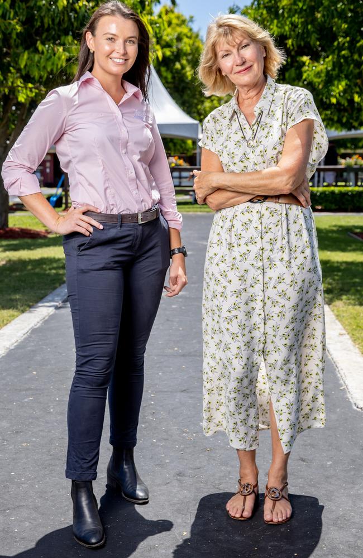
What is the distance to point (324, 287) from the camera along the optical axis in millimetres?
9711

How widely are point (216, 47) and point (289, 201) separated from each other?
0.72 meters

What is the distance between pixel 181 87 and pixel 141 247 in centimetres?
4040

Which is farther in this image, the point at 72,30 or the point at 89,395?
the point at 72,30

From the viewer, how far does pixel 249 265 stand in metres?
3.22

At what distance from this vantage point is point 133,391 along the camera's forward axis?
3.52 m

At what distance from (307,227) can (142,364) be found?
3.20 ft

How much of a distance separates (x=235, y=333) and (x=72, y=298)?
702 mm

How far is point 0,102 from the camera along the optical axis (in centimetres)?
1638

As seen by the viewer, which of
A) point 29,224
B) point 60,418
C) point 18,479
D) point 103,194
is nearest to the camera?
point 103,194

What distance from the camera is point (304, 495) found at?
11.7 ft

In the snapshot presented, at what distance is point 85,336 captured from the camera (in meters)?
3.16

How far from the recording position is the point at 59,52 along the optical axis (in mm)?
9734

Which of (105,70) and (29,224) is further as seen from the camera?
(29,224)

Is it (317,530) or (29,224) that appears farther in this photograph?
(29,224)

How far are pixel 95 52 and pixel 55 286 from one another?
687 cm

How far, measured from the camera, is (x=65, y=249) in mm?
3252

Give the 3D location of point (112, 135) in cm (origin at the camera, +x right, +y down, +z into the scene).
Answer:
(-28, -58, 313)

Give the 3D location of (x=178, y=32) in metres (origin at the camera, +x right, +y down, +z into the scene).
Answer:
(-0.16, -12.65, 39.50)

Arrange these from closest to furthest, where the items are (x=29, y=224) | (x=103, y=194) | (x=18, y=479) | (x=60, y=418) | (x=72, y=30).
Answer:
(x=103, y=194) → (x=18, y=479) → (x=60, y=418) → (x=72, y=30) → (x=29, y=224)

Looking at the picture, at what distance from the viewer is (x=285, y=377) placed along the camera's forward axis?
3.29 meters

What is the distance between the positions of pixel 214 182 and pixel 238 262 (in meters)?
0.36

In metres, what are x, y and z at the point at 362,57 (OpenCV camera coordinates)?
(2.76, -3.38, 11.76)
